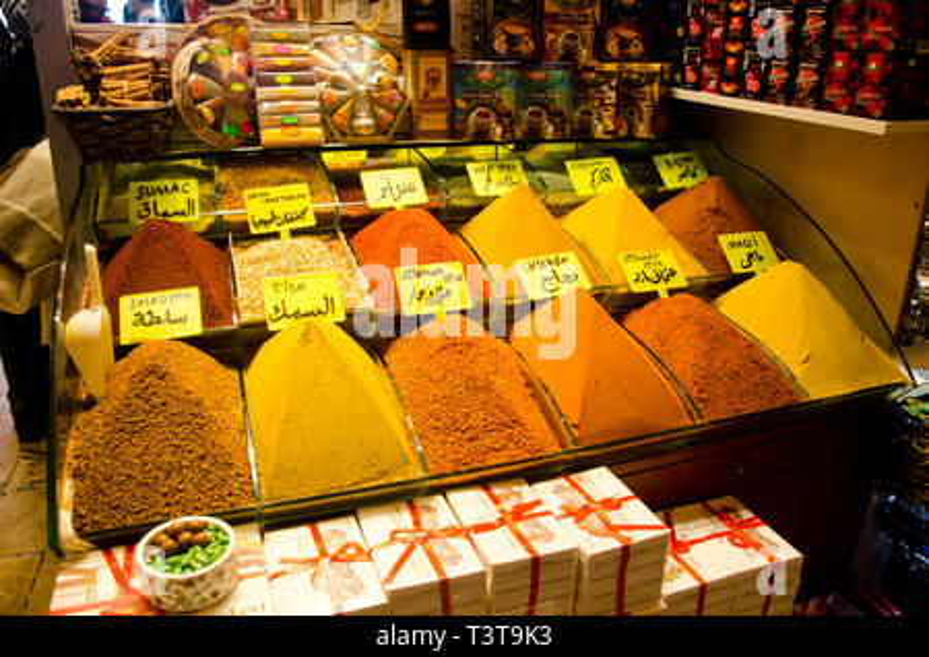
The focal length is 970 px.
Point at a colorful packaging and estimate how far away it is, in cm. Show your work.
Position in the image: (543, 102)
Edges: (539, 137), (548, 65)
Apparent size = √((548 - 539)² + (137 - 65)²) = 73 px
Actual size ≈ 12.3 cm
Depth = focal length · actual size / apparent size = 970 · 12.3 / 73 = 163.4 cm
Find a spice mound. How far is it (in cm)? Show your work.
Position in the image: (808, 331)
Edges: (742, 284), (901, 383)
Apparent size = √((901 - 742)² + (383 - 284)²) = 187 px
Actual size ≈ 29.5 cm
Depth = focal length · actual size / apparent size = 970 · 29.5 / 187 = 153.0 cm
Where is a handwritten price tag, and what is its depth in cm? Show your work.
Position in the image: (159, 315)
Edges: (120, 323), (199, 306)
Apparent size = √((199 - 120)² + (323 - 306)²) = 81 px
Actual size ≈ 11.0 cm
Depth = focal length · actual size / apparent size = 970 · 11.0 / 81 = 131.7 cm
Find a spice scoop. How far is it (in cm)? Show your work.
Position in the image: (91, 333)
Edges: (89, 244), (98, 399)
Apparent size = √((98 - 89)² + (399 - 244)²) = 155 px
Actual size ≈ 19.4 cm
Depth = focal length · actual size / apparent size = 970 · 19.4 / 155 = 121.4 cm
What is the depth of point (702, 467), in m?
1.416
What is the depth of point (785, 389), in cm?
144.1
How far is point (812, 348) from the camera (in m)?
1.493
